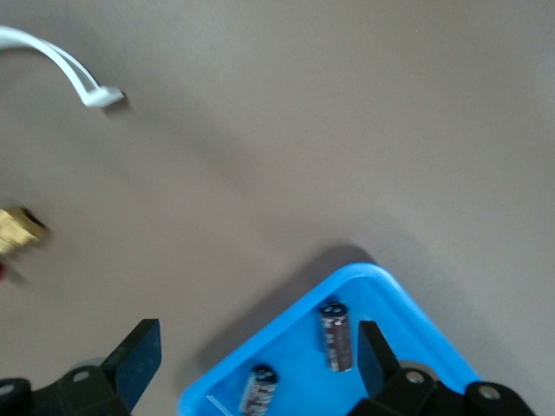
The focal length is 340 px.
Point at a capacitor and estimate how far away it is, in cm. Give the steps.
Position in the image: (258, 390)
Edge pixels: (245, 386), (271, 397)
Span in the image = sqrt((271 - 245)^2 + (397 - 386)^2) = 28 px
Real span: about 2.9 cm
Depth = focal length * real span / span in the image = 340 * 2.9 / 28 = 35.2 cm
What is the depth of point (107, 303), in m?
0.351
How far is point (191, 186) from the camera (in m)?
0.325
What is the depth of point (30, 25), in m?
0.297
